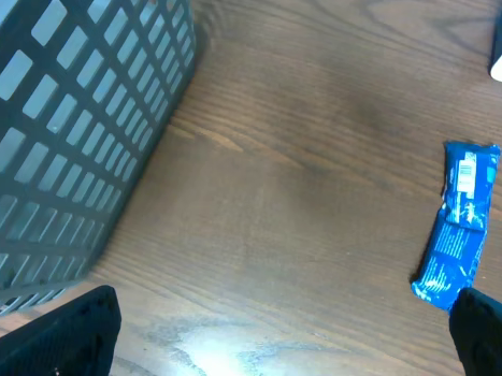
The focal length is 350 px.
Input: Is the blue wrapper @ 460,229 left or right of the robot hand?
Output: Right
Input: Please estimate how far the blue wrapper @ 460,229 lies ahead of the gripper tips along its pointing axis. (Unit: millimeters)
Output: 245 mm
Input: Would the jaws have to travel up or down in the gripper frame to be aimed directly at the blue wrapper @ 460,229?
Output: Down
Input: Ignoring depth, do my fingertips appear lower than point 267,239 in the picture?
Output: Yes
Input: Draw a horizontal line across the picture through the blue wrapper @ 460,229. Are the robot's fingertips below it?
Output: Yes
